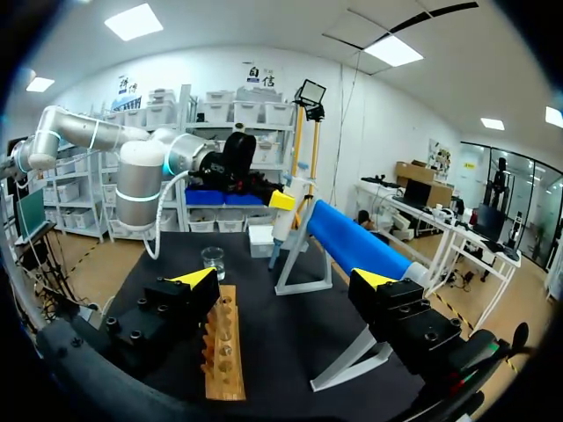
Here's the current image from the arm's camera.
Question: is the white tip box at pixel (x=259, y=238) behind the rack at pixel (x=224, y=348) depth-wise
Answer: yes

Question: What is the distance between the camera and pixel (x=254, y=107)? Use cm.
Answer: approximately 168.7cm

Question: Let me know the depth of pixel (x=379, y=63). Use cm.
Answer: approximately 184.3cm

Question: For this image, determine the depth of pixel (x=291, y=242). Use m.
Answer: approximately 0.700m

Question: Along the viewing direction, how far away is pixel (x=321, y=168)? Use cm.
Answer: approximately 256.4cm

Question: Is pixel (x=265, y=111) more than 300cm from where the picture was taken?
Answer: no

